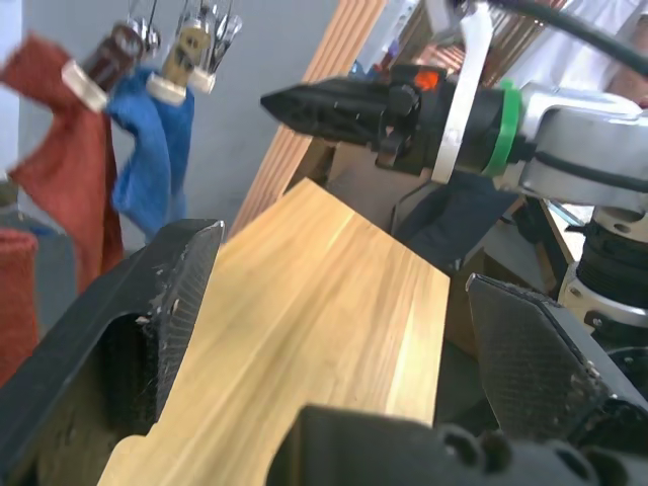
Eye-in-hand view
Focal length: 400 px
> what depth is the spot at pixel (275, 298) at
about 18.6 in
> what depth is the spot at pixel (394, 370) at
about 17.3 in
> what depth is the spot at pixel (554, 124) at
about 7.5 in
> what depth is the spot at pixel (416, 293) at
about 21.1 in
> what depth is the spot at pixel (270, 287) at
about 19.0 in
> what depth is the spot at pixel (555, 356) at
about 2.7 in
